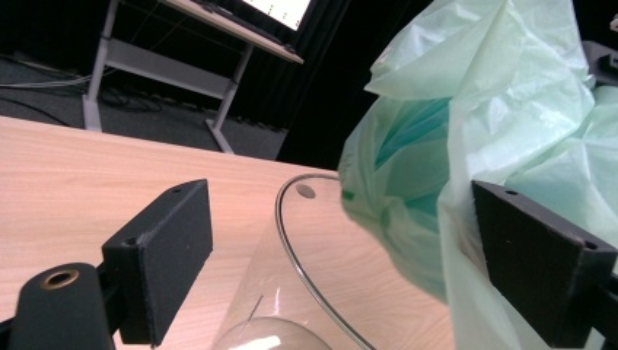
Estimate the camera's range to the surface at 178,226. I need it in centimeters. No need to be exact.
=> 8 centimetres
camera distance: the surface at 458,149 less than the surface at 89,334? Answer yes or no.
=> no
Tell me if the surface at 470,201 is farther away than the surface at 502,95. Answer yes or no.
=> no
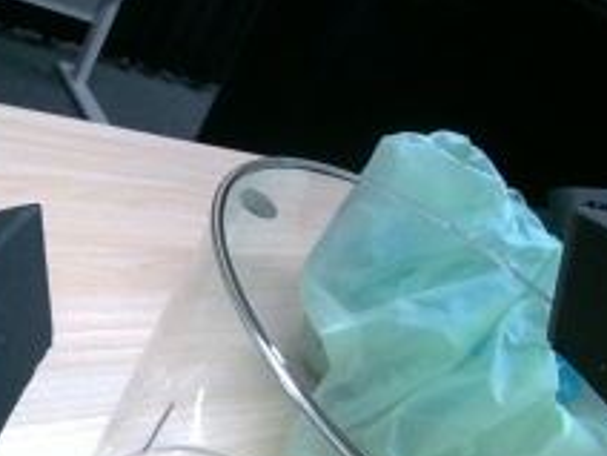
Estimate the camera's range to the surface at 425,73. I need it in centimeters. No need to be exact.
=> 163 centimetres
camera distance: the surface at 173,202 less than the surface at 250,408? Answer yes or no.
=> no
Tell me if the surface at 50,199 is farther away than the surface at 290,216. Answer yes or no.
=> yes
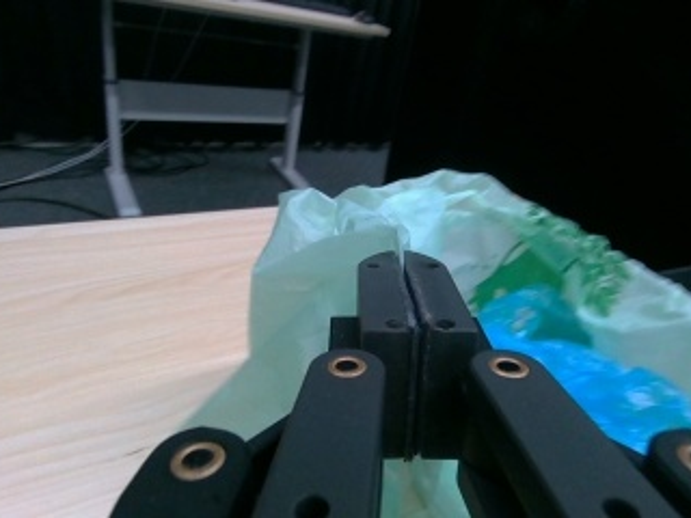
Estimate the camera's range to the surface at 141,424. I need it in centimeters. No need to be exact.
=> 27 centimetres
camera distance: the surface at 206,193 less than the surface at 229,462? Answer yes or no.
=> no
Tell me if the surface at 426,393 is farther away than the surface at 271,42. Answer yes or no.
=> no
